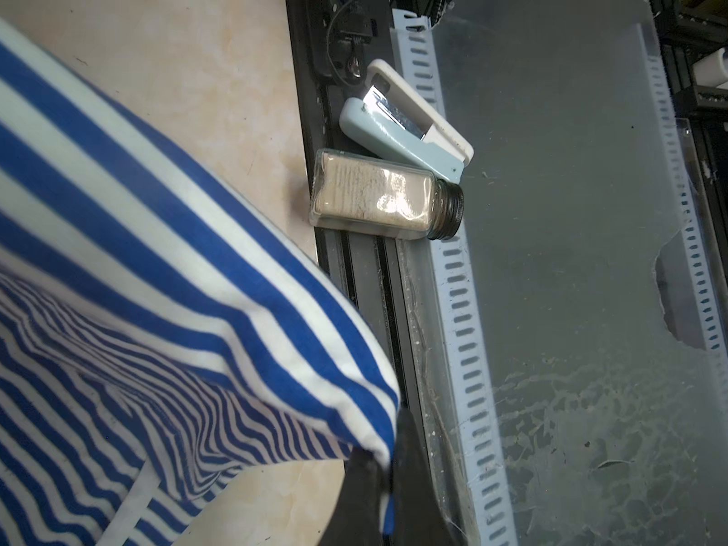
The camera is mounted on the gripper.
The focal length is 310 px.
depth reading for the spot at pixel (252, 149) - 22.6 centimetres
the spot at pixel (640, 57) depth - 38.4 centimetres
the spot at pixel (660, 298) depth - 34.4 centimetres
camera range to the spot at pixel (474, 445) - 25.2 centimetres
